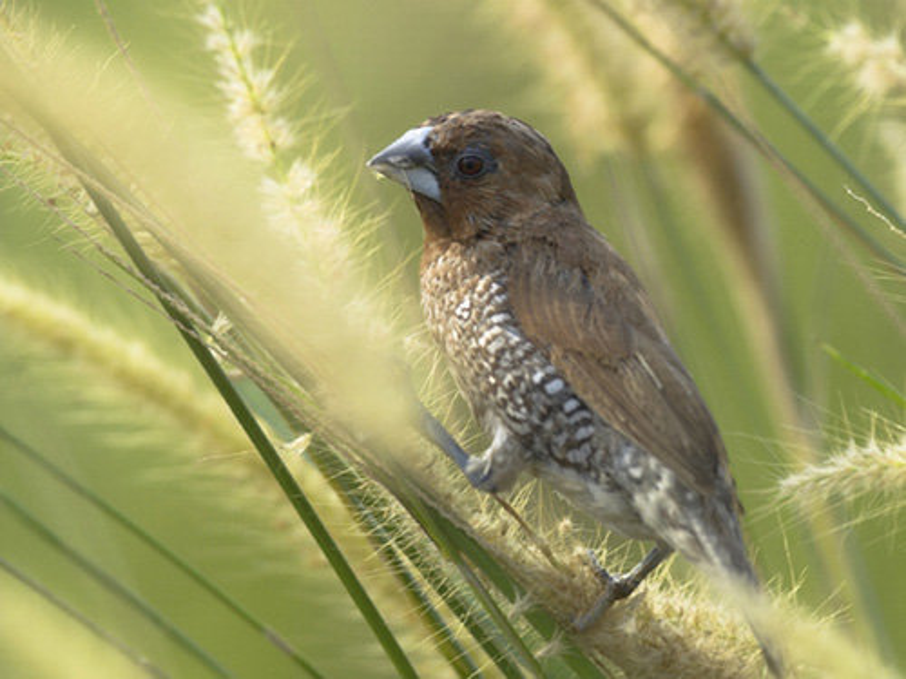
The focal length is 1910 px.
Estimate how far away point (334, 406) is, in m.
0.244
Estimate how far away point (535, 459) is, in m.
0.313
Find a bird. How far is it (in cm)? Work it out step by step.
Location: (562, 348)
Edges: (426, 120), (774, 669)
Apparent size = √((774 − 426)² + (669 − 120)²) = 650 px
True size ≈ 10.6 cm
Depth = focal length × true size / apparent size = 1910 × 10.6 / 650 = 31.1 cm
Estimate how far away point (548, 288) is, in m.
0.313
